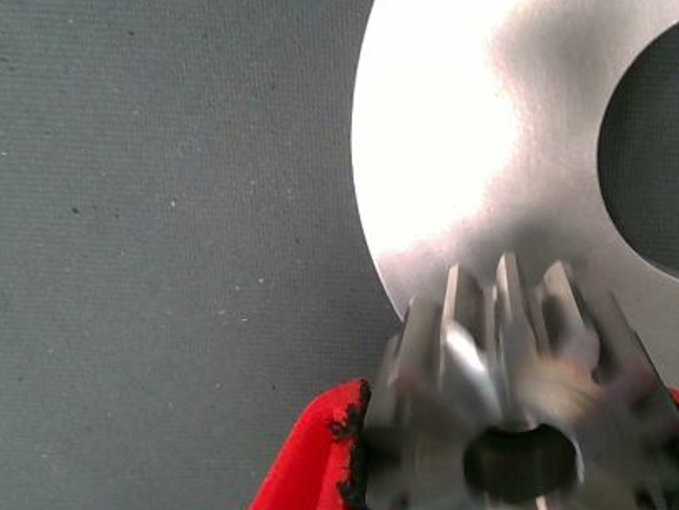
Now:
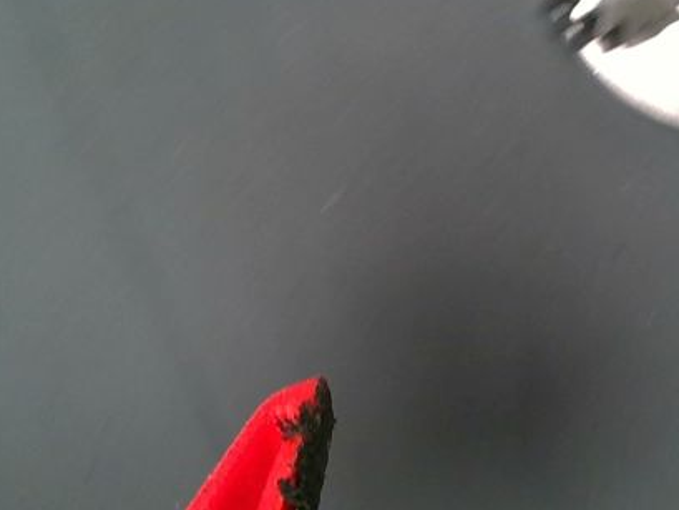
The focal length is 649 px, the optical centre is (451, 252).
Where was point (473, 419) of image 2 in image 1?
out of view
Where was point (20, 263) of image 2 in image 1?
out of view
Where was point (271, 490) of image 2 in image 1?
on the gripper
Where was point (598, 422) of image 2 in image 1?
out of view
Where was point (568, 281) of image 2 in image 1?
out of view
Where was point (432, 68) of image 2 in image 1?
hidden
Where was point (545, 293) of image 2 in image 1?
out of view
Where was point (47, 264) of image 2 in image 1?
out of view
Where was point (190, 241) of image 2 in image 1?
out of view
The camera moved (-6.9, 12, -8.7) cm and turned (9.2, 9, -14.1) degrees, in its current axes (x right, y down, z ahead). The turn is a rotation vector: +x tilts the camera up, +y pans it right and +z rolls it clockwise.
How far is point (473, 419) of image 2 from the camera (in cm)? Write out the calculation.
In image 1: out of view, so can't triangulate
Depth ≈ 22.9 cm
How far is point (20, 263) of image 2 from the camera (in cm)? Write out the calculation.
In image 1: out of view, so can't triangulate
Depth ≈ 20.6 cm
